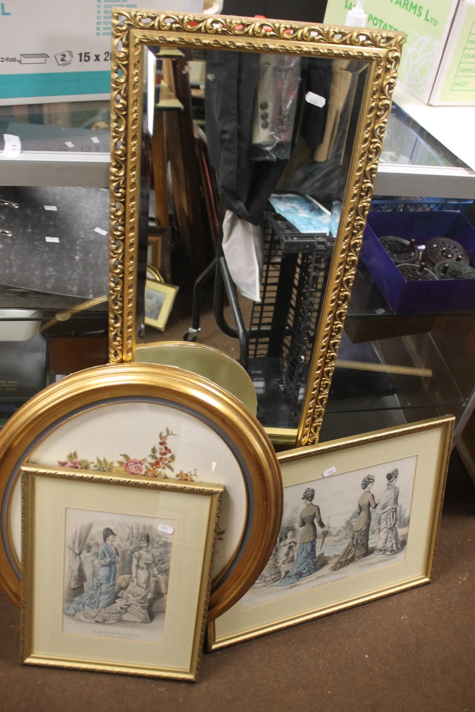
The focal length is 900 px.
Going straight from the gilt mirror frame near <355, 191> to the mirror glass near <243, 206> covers 0.21 metres.
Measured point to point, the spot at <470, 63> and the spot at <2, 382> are 1.21 metres apart.
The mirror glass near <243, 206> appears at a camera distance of 1.66 metres.
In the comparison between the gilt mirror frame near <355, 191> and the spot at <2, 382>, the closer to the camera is the gilt mirror frame near <355, 191>.
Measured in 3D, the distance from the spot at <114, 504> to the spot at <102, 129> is 0.71 metres.
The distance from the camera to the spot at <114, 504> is 1.73 metres.
